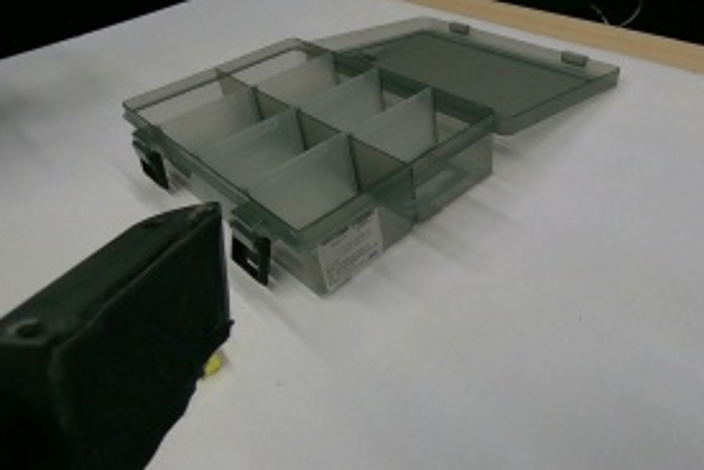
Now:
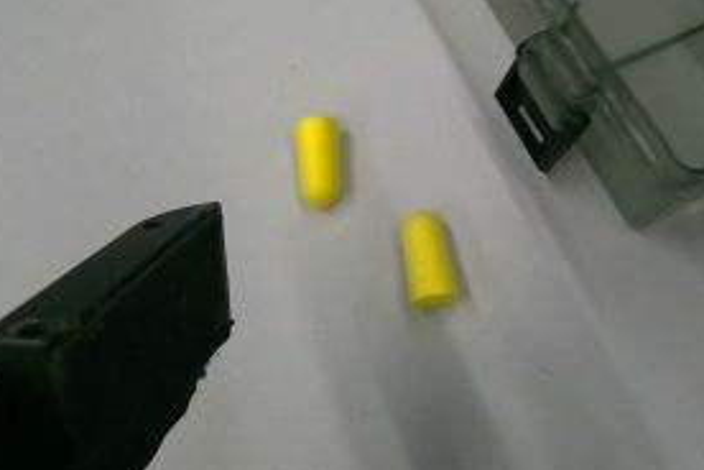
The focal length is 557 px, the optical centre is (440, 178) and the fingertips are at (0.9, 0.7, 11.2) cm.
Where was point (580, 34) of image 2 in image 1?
[255, 205]
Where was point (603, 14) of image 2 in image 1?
[272, 196]
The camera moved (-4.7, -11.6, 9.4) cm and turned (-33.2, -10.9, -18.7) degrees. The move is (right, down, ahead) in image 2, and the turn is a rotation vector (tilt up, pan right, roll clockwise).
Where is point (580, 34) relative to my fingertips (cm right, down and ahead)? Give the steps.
In image 1: (255, 205)
Lens distortion: small
Corrected for the turn = (255, 205) rotated by (33.2, 10.9, 18.7) degrees = (405, -193)
Shift in y = -193 − 34 = -227 px
Pixels from centre = -193 − 178 = -371 px
Depth = (focal length × move down − pixels from centre × move ahead) ÷ shift = (557 × (-11.6) − (-371) × 9.4) ÷ (-227) = (-6461.2 − (-3487.4)) ÷ (-227) = -2973.8 ÷ (-227) = 13.1 cm
Right of the camera = (x − centre x) × depth ÷ focal length = (580 − 440) × 13.1 ÷ 557 = 3.3 cm
Down from the camera = (y − centre y) × depth ÷ focal length = (34 − 178) × 13.1 ÷ 557 = -3.4 cm
From the fingertips = (right, down, depth) − fingertips = (3.3, -3.4, 13.1) − (0.9, 0.7, 11.2) = (2.4, -4.1, 1.9) cm
Would closing now pinch that exact spot? no
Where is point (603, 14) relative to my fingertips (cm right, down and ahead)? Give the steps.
In image 1: (272, 196)
Lens distortion: small
Corrected for the turn = (272, 196) rotated by (33.2, 10.9, 18.7) degrees = (425, -199)
Shift in y = -199 − 14 = -213 px
Pixels from centre = -199 − 178 = -377 px
Depth = (focal length × move down − pixels from centre × move ahead) ÷ shift = (557 × (-11.6) − (-377) × 9.4) ÷ (-213) = (-6461.2 − (-3543.8)) ÷ (-213) = -2917.4 ÷ (-213) = 13.7 cm
Right of the camera = (x − centre x) × depth ÷ focal length = (603 − 440) × 13.7 ÷ 557 = 4.0 cm
Down from the camera = (y − centre y) × depth ÷ focal length = (14 − 178) × 13.7 ÷ 557 = -4.0 cm
From the fingertips = (right, down, depth) − fingertips = (4.0, -4.0, 13.7) − (0.9, 0.7, 11.2) = (3.1, -4.7, 2.5) cm
Would closing now pinch that exact spot? no
